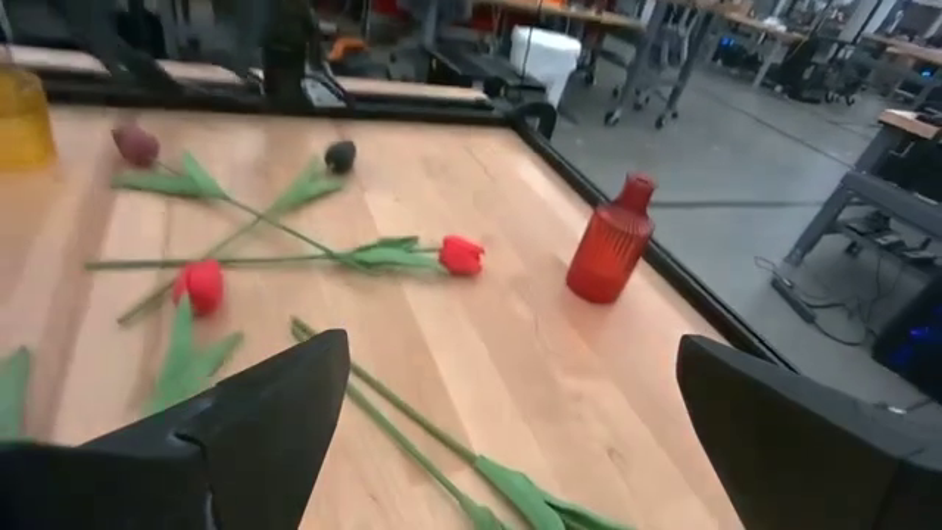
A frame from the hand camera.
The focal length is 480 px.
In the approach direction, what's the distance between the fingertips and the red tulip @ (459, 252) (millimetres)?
Something like 336 millimetres.
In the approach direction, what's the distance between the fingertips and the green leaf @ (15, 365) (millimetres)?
Something like 155 millimetres.
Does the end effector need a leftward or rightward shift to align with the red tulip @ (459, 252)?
For the red tulip @ (459, 252), it's left.
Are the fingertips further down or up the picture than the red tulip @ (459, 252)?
The fingertips are further down in the picture.
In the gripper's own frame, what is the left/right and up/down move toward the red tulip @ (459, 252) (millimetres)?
To center the red tulip @ (459, 252) on the tool axis, the gripper moves 24 millimetres to the left and 91 millimetres down.
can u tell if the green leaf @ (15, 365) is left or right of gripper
Hmm, left.
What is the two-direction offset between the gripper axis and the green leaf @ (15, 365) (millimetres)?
Move 294 millimetres to the left and 104 millimetres down.
